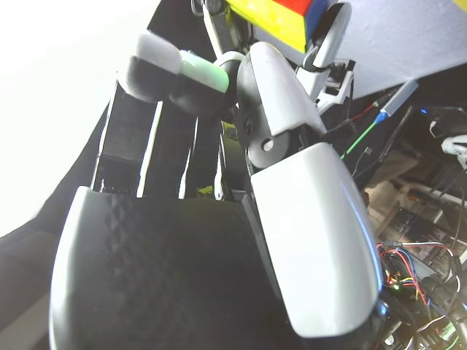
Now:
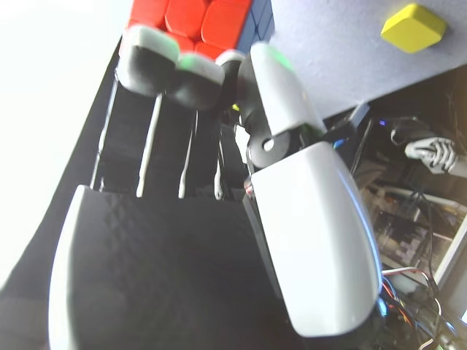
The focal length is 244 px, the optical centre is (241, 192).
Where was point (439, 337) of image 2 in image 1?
[452, 314]
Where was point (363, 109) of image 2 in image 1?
[409, 88]
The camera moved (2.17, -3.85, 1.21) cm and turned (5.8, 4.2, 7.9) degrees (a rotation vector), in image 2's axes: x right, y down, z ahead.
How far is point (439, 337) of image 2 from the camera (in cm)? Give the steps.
In image 1: (452, 314)
Lens distortion: too large to triangulate
Estimated depth ≈ 33.4 cm
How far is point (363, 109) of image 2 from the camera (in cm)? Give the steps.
In image 1: (409, 88)
Lens distortion: too large to triangulate
Estimated depth ≈ 67.7 cm
